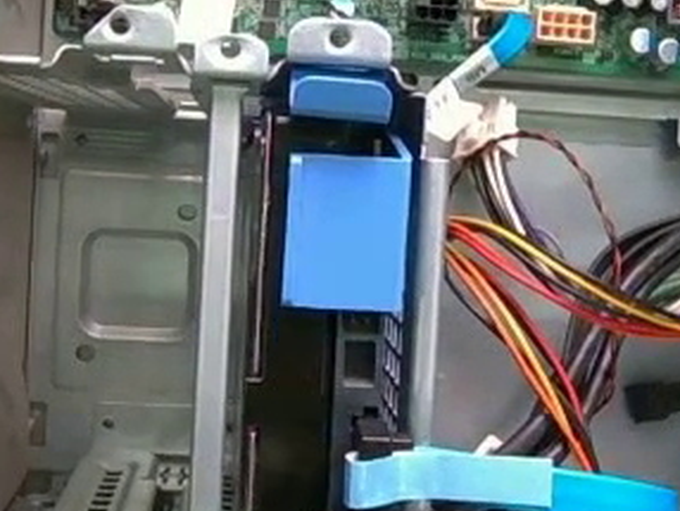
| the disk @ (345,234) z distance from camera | 0.159 m. |
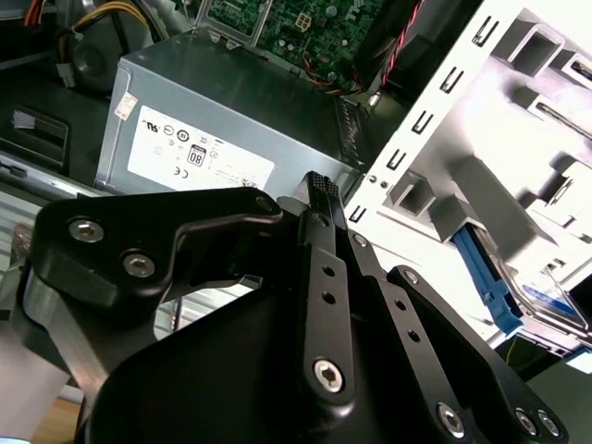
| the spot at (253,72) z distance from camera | 0.264 m. |
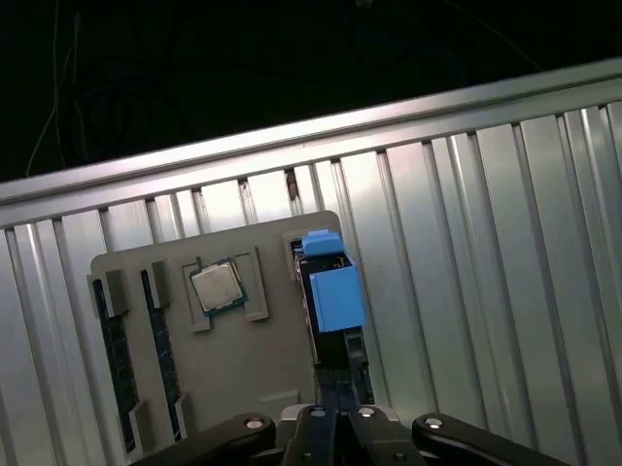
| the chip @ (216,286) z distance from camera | 0.301 m. |
